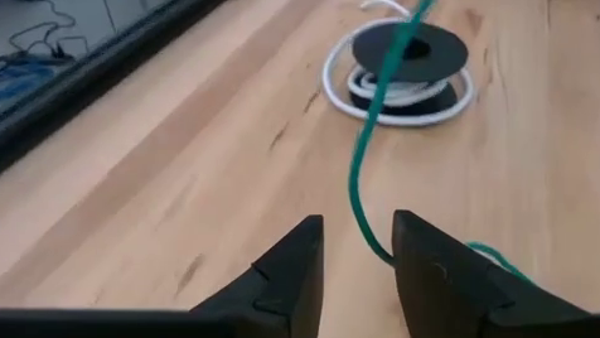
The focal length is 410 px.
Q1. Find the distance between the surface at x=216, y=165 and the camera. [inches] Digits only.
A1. 8.7

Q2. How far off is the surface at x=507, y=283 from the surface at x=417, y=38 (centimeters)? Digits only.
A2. 20.7

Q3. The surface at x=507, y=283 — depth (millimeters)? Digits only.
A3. 65

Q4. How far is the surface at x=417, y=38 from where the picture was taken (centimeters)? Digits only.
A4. 24.4

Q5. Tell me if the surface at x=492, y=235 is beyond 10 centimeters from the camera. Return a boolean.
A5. True

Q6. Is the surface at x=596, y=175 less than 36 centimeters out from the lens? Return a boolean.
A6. True

